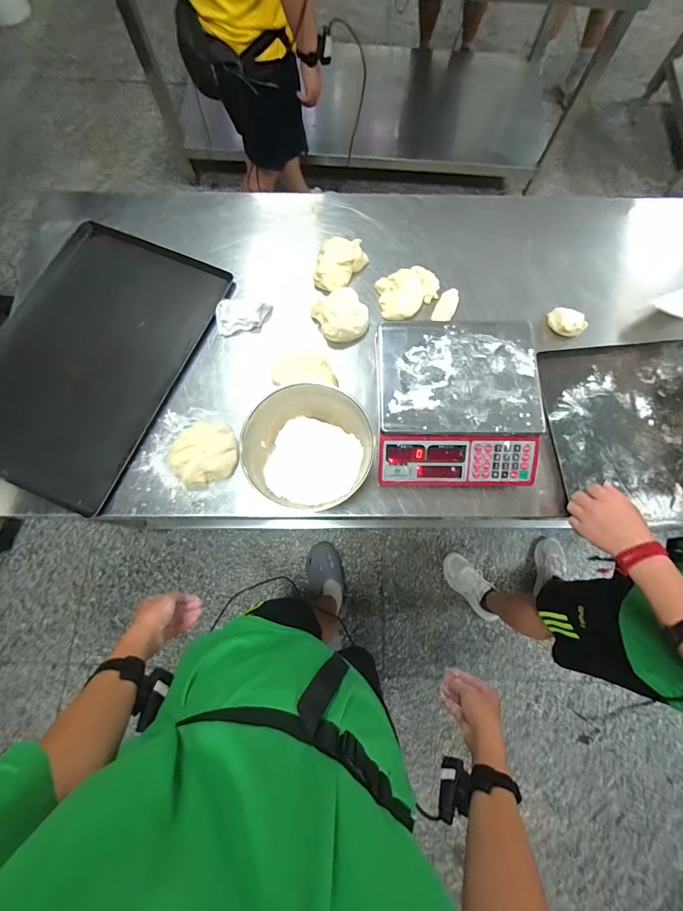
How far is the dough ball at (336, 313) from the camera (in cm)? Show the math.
Opposite edges: (328, 294), (357, 341)
Physical span: about 12.1 cm
Span in the image = sqrt((357 - 328)^2 + (341 - 294)^2) = 55 px
Focal length: about 380 px
Distance from the camera = focal length * physical span / span in the image = 380 * 12.1 / 55 = 83.6 cm
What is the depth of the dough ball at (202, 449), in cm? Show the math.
Opposite edges: (168, 456), (238, 455)
Physical span: about 14.0 cm
Span in the image = sqrt((238 - 168)^2 + (456 - 455)^2) = 70 px
Distance from the camera = focal length * physical span / span in the image = 380 * 14.0 / 70 = 76.0 cm
